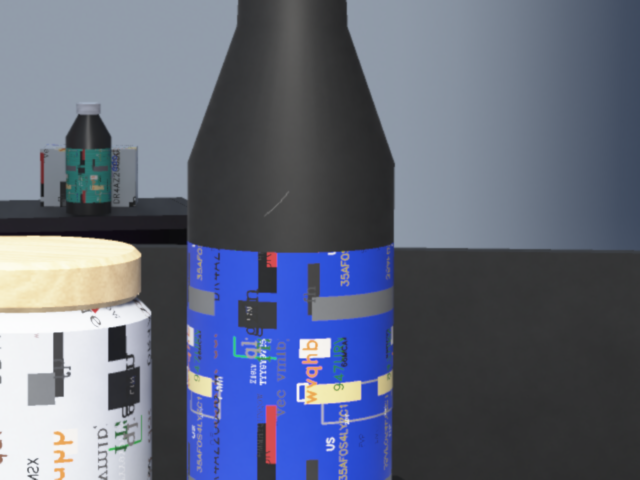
The spot at (66,218) has a depth from the camera of 270.4 centimeters.
The spot at (66,218) lies at a distance from the spot at (426,329) of about 102.8 centimeters.
In this image, the depth of the spot at (426,329) is roughly 175.8 centimeters.
The spot at (216,218) sits 62.6 centimeters from the camera.
The camera sees the spot at (316,401) at a depth of 62.5 centimeters.
Between the spot at (216,218) and the spot at (288,178), the distance is 2.5 centimeters.
The spot at (307,98) lies at roughly 62.2 centimeters from the camera.
